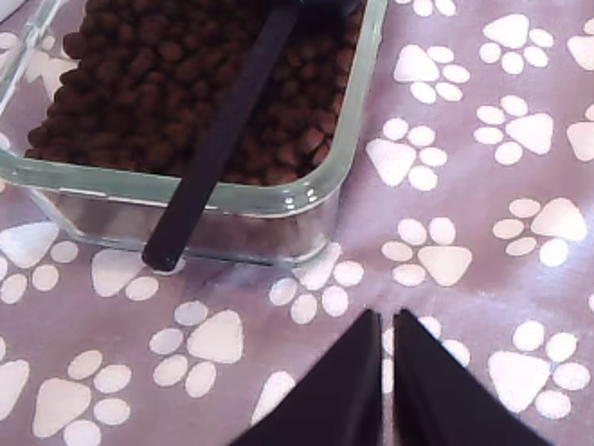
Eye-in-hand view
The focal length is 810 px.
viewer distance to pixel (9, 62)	27.1 centimeters
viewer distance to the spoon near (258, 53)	26.6 centimeters
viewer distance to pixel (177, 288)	29.3 centimeters
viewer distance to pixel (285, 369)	27.3 centimeters
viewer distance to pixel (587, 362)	26.4 centimeters
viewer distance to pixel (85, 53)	29.5 centimeters
